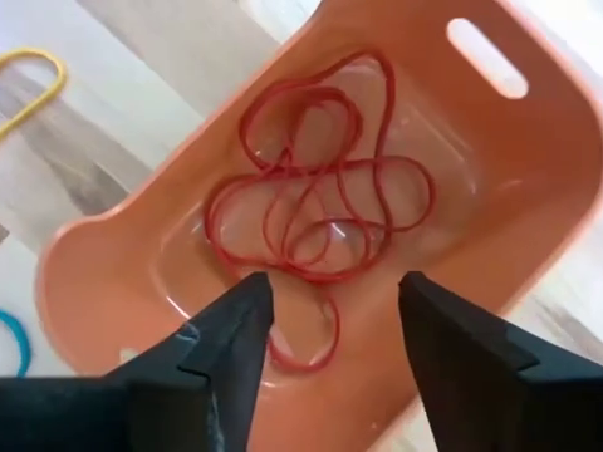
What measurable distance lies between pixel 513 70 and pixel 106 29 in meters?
0.158

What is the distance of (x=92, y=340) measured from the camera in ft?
0.389

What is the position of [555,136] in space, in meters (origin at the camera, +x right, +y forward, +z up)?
(0.080, 0.126, 0.028)

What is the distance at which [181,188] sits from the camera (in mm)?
149

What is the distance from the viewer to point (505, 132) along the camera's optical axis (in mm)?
142

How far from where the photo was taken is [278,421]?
0.452 ft

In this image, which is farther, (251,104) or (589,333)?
(589,333)

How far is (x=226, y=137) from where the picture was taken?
0.145 meters

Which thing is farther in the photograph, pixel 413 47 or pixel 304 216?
pixel 304 216

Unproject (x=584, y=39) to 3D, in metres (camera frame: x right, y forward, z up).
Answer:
(0.124, 0.176, 0.082)

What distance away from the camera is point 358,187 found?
16.7cm

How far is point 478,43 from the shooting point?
0.445ft

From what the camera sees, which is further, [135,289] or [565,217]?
[135,289]

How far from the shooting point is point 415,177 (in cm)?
16.7

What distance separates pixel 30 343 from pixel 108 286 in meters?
0.059

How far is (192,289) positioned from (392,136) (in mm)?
103

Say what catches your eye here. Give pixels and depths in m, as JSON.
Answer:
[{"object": "orange basket", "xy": [532, 215], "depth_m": 0.131}]

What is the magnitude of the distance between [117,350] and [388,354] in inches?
3.43
